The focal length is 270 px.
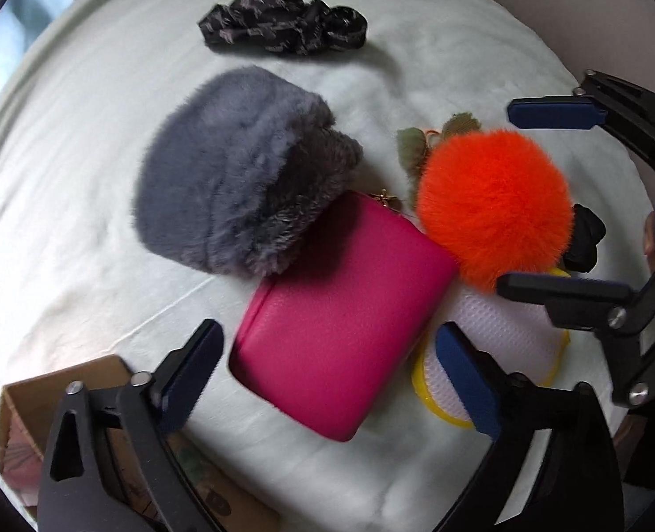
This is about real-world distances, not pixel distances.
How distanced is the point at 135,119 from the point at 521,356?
0.284 meters

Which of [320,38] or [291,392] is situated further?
[320,38]

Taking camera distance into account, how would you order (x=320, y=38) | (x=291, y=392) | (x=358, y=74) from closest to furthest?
(x=291, y=392)
(x=320, y=38)
(x=358, y=74)

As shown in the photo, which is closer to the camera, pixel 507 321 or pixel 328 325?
pixel 328 325

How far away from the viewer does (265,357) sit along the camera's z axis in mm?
95

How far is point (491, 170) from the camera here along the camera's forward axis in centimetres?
8.0

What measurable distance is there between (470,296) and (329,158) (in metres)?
0.095

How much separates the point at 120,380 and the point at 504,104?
0.989 feet

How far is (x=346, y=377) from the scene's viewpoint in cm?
9.3

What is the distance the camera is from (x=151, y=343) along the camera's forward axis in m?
0.125

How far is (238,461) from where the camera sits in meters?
0.121

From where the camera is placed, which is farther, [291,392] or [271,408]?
[271,408]

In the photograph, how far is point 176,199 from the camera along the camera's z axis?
0.065 m

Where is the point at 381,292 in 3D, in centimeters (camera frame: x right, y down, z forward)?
(1.9, 0.9, 9.4)

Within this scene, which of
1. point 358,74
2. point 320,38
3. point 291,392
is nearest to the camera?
point 291,392

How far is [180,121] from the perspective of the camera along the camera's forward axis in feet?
0.215

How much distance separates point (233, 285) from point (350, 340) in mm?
66

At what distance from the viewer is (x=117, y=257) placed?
12.8 centimetres

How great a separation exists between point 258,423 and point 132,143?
18.7 cm

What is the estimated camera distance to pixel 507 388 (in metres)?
0.063

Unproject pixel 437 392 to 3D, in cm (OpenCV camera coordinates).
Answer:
(5.3, 6.3, 11.6)

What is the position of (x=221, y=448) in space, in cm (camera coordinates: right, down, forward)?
(-6.0, 10.4, 12.1)

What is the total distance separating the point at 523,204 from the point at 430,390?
9.4cm
